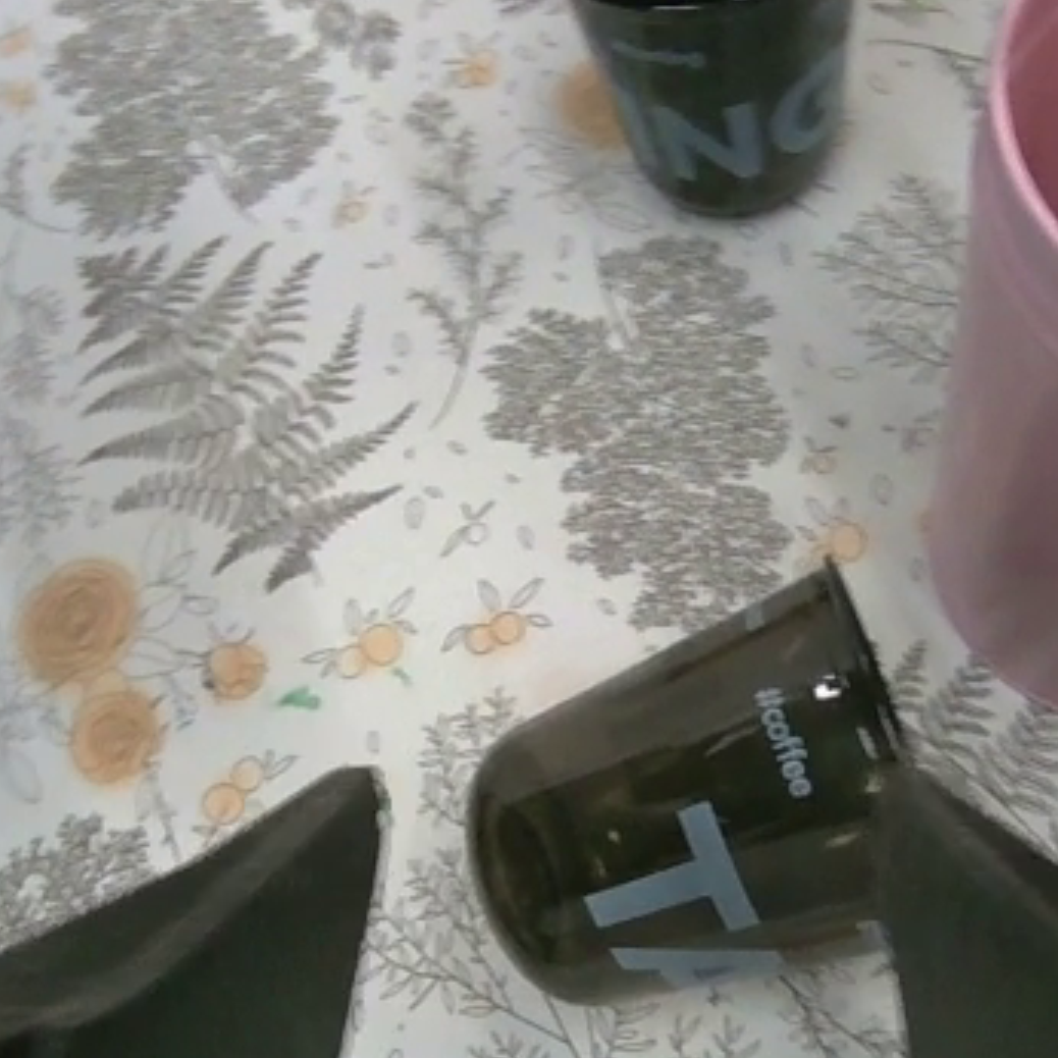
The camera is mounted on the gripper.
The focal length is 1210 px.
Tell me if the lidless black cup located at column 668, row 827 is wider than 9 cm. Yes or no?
No.
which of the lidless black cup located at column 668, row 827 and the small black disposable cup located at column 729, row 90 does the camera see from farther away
That would be the small black disposable cup.
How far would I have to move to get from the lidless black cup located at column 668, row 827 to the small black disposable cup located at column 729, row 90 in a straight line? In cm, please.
Around 19.6 cm.
